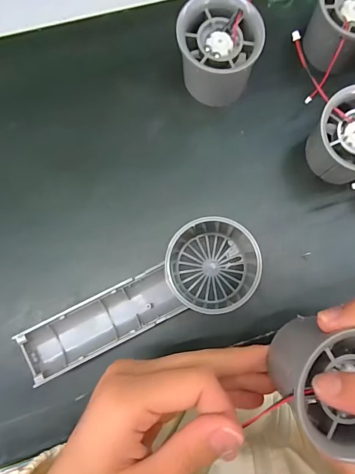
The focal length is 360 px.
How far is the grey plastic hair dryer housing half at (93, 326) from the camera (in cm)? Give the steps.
Edge pixels: (14, 341), (259, 246)
True size ≈ 17.3 cm
Apparent size = √((259 − 14)² + (341 − 246)²) = 263 px
Distance = focal length × true size ÷ apparent size = 360 × 17.3 ÷ 263 = 23.7 cm
